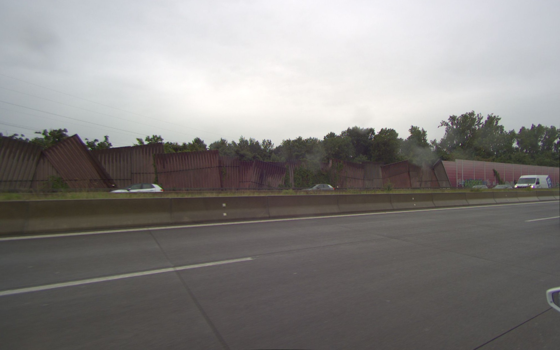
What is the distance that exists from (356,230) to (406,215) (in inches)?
180

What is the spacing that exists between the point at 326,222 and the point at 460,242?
3836 mm

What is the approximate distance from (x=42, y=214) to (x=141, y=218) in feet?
7.72

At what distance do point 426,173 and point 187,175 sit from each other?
137 ft

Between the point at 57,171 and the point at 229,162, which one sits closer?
the point at 57,171

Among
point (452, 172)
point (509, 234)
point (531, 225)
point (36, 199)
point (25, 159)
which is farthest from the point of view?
point (452, 172)

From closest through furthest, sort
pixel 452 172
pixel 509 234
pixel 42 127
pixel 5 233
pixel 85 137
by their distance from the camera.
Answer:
pixel 5 233 → pixel 509 234 → pixel 42 127 → pixel 85 137 → pixel 452 172

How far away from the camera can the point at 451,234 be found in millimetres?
7812

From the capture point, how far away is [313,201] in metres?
12.2

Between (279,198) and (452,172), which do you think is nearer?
(279,198)

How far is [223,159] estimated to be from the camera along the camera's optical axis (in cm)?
3226

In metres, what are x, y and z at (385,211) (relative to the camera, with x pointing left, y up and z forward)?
(-4.57, -1.48, 12.71)

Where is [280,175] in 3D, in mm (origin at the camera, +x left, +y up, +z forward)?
(210, 185, 35698)

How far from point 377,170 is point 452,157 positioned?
21.6 m

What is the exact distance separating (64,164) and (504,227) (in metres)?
30.3

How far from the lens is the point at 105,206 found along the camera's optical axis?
838cm

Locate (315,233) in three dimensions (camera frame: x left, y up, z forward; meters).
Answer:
(-0.90, -1.46, 7.71)

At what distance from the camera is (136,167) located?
27.8m

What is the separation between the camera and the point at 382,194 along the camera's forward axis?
14.4m

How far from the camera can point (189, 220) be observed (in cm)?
931

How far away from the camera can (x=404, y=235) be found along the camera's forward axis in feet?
25.1

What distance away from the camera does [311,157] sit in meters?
44.4

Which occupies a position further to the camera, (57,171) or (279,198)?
(57,171)
